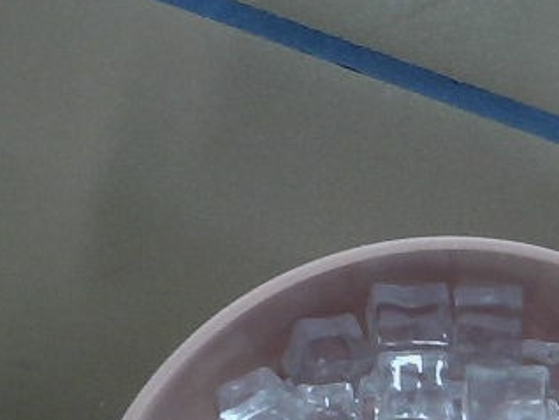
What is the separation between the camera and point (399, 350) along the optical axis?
10.02 inches

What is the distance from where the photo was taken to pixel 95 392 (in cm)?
30.7

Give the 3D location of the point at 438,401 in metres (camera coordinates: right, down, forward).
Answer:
(0.049, 0.059, 0.251)

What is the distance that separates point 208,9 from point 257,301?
0.148 m

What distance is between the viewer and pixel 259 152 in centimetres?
31.6

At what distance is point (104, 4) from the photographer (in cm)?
31.9

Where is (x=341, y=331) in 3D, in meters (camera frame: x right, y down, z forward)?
(0.020, 0.039, 0.262)

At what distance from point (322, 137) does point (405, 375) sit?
0.105 m

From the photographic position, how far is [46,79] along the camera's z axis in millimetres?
316

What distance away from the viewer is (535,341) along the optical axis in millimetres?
257

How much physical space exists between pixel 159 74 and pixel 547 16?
15.2cm

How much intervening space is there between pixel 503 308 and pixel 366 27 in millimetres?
128

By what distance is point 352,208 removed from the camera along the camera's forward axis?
1.037ft

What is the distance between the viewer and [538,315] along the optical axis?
9.95 inches

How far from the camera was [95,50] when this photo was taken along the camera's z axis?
0.317 m

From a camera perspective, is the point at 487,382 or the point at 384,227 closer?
the point at 487,382

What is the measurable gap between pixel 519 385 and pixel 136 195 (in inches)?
6.14

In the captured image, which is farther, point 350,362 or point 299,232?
point 299,232

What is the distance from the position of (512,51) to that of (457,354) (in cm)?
13.2

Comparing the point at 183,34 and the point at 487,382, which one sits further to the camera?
the point at 183,34

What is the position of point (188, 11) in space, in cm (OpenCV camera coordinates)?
(-3.5, -7.7, 32.0)
